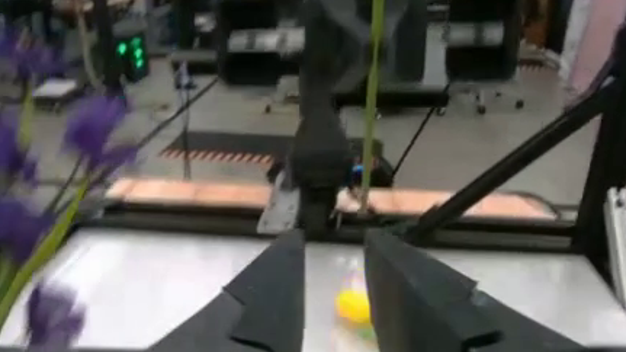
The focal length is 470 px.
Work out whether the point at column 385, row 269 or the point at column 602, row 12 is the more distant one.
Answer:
the point at column 602, row 12
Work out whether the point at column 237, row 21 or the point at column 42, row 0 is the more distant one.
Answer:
the point at column 42, row 0
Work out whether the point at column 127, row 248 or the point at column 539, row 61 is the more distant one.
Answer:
the point at column 539, row 61
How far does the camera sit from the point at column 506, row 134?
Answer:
roughly 3.29 m
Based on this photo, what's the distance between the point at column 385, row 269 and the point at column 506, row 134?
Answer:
roughly 3.47 m
